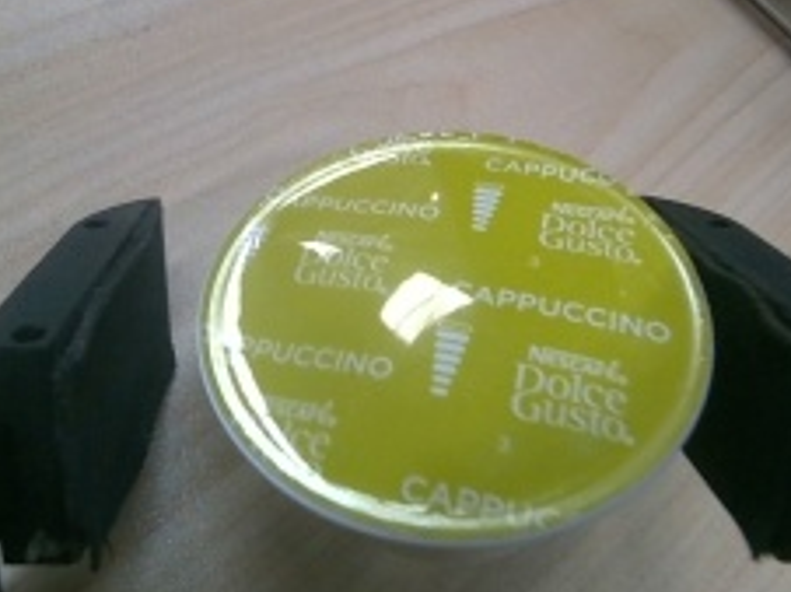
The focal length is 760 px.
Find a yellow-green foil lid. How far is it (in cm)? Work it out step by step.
Pixel: (460, 334)
Opposite edges: (201, 339), (708, 339)
Size in the image = 708 - 201 = 507 px
Physical size: about 4.5 cm
Distance from the camera = focal length * physical size / size in the image = 760 * 4.5 / 507 = 6.7 cm
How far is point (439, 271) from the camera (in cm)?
7.1
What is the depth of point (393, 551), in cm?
10.3
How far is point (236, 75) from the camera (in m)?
0.14
